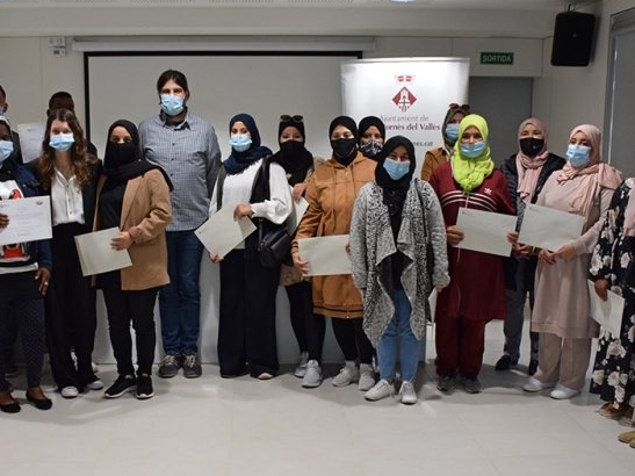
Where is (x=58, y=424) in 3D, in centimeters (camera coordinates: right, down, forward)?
(-133, 96, 376)

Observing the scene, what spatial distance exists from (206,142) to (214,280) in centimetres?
86

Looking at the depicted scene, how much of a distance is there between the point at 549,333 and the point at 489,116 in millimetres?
3711

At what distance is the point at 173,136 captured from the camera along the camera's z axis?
448cm

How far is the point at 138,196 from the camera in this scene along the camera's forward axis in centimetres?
399

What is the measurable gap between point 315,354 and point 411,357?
65cm

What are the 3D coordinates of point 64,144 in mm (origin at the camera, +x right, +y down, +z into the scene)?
(-1329, -491, 3869)

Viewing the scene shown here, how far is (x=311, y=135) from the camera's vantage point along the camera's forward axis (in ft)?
23.7

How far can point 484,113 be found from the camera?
24.8 feet

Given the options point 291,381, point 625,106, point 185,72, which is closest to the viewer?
point 291,381

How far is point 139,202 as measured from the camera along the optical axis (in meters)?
4.00

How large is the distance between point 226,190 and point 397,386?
1532 millimetres

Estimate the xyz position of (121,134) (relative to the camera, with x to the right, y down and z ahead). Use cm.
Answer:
(-105, -56, 397)

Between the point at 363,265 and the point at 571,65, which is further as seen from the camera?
the point at 571,65

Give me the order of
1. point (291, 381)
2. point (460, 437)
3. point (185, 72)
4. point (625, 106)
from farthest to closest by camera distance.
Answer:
point (185, 72), point (625, 106), point (291, 381), point (460, 437)

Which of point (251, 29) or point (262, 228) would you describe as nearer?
point (262, 228)

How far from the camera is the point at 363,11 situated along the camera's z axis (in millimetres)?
6683

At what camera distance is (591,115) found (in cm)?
631

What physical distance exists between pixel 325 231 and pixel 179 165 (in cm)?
99

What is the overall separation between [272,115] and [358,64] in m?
1.03

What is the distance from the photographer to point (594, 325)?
13.5ft

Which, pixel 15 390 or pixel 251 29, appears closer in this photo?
pixel 15 390

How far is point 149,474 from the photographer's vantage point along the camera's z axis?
3208 mm
